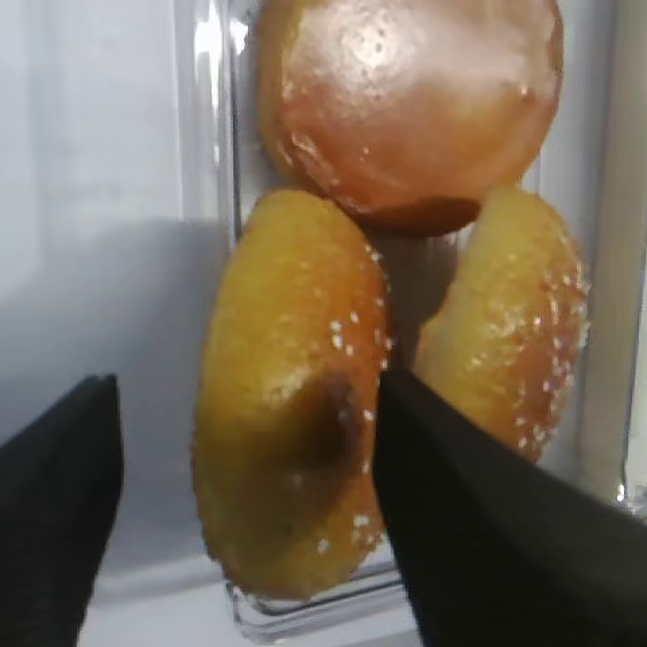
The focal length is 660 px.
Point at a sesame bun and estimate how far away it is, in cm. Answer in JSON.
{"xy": [289, 391], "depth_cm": 12.1}
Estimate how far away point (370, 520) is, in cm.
13.5
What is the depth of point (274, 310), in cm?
12.6
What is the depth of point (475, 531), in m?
0.077
